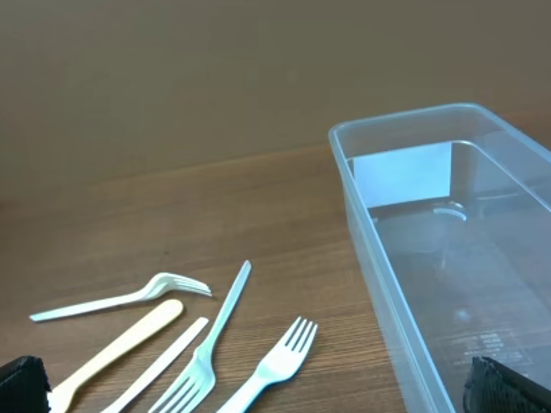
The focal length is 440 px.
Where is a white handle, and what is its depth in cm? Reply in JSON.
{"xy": [164, 315], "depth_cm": 36.3}
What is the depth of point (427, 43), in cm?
53.9
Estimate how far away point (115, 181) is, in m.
0.628
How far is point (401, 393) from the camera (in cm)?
26.9
